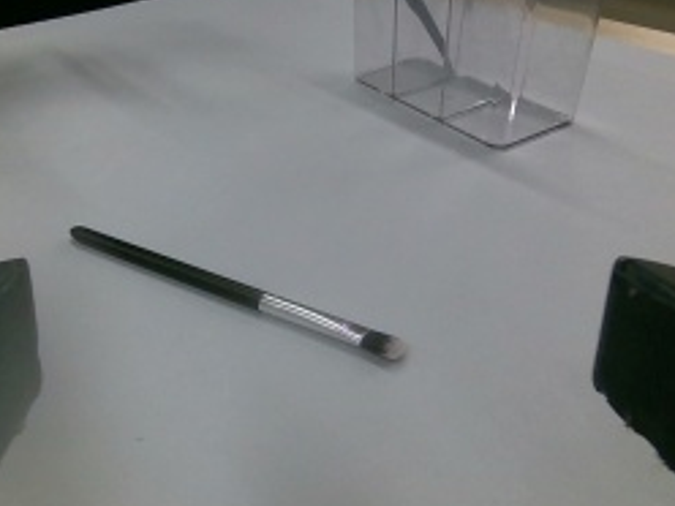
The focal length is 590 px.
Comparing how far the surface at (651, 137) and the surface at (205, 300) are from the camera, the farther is the surface at (651, 137).
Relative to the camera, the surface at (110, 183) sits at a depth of 0.289 m.
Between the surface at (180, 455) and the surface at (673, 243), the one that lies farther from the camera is the surface at (673, 243).
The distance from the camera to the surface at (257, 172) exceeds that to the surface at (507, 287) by 0.069 m.
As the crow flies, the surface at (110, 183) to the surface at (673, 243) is 0.250 m.
